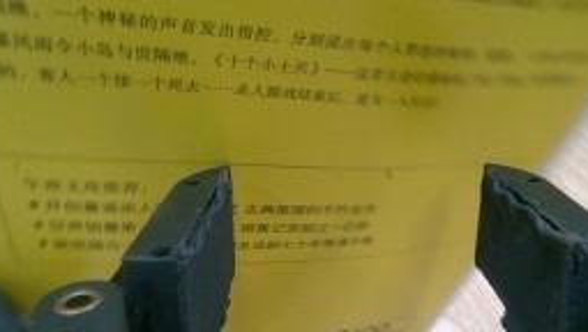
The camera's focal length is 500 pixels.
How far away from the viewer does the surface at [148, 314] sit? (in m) 0.069 meters.
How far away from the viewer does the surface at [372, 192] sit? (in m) 0.131 meters.
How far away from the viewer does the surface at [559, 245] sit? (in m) 0.072 meters.
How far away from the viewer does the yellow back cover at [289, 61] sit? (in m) 0.099 meters.
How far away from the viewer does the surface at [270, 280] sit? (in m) 0.145 meters.
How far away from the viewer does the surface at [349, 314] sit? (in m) 0.172 meters.
